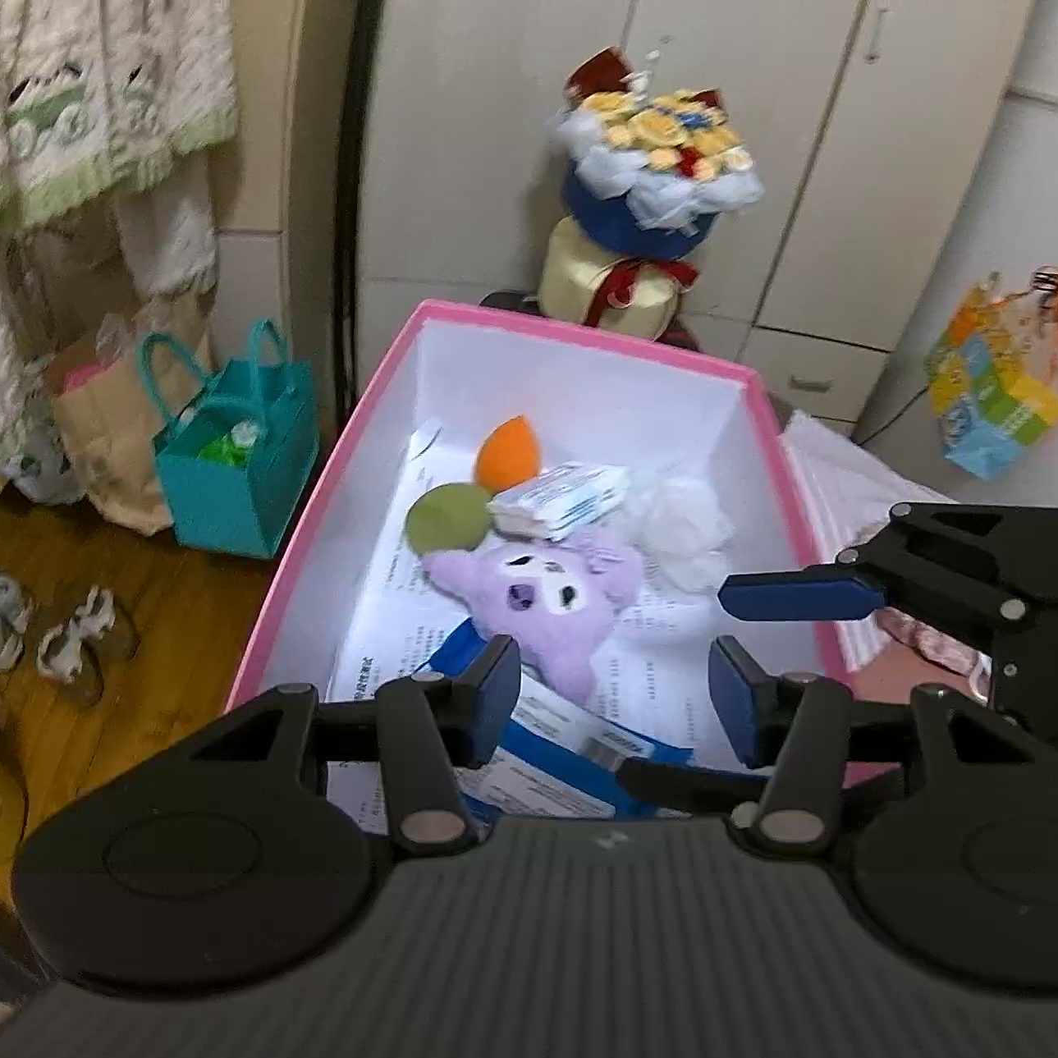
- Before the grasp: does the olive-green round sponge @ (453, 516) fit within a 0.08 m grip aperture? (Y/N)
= Y.
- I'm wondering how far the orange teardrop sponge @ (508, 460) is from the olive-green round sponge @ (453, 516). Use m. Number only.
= 0.054
